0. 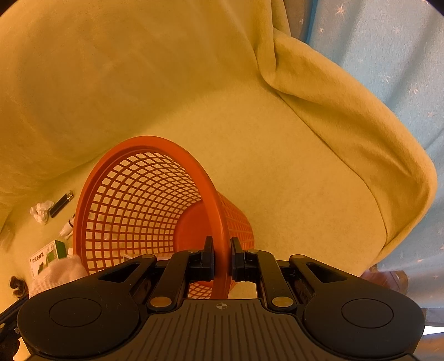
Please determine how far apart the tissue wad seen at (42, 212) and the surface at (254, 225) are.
47.7cm
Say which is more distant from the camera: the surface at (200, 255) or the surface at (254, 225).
the surface at (254, 225)
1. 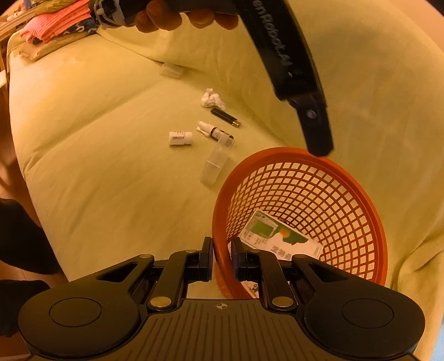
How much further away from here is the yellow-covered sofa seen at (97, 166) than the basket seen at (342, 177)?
15.7cm
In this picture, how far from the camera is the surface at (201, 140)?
44.2cm
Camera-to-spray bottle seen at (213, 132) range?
44.3cm
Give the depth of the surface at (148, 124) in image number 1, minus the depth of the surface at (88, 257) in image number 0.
25.0cm
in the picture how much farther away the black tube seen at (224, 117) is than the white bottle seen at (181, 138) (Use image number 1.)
8.6cm
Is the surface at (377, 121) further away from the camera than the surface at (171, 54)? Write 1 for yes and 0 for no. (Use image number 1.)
0
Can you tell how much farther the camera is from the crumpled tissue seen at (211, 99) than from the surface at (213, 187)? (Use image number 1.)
10.7cm
